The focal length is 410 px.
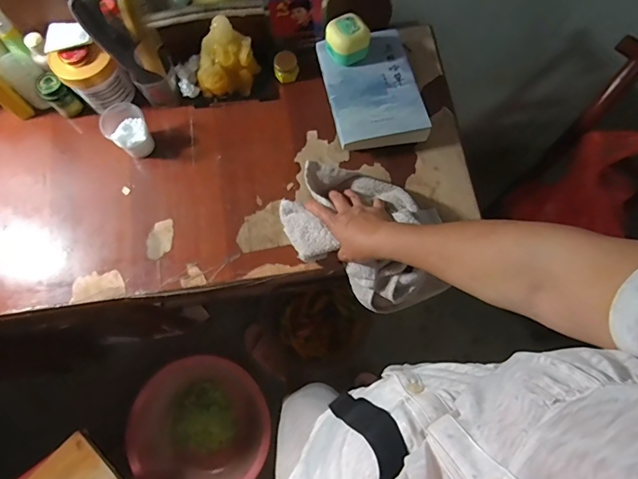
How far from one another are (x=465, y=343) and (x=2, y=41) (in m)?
1.224

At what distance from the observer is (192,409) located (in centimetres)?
116.7

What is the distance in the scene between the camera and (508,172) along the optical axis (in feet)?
4.316

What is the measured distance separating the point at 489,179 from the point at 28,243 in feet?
4.081

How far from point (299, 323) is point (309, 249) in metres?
0.672

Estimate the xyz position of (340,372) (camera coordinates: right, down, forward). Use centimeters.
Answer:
(6.4, 39.3, 122.5)

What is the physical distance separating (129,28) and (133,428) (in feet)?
3.187

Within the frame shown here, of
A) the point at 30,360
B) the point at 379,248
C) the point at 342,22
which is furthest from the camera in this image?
the point at 30,360

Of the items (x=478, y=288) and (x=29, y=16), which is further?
(x=29, y=16)

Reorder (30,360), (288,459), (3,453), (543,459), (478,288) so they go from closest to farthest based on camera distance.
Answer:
(543,459)
(478,288)
(288,459)
(30,360)
(3,453)

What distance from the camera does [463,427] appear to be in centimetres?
27.4

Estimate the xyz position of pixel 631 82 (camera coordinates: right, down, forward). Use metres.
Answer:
(0.616, -0.308, 0.815)

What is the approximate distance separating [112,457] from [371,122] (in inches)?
46.44

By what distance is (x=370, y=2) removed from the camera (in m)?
0.634

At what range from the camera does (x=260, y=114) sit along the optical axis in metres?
0.693

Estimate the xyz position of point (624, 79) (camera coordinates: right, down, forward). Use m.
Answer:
(0.603, -0.316, 0.817)

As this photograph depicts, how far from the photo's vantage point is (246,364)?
122.1 centimetres

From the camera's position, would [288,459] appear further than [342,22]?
No

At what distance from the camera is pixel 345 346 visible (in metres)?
1.235

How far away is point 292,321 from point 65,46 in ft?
2.814

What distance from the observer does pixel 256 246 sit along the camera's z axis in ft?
2.083

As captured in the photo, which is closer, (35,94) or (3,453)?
(35,94)

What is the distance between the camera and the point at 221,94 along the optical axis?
68.9 centimetres
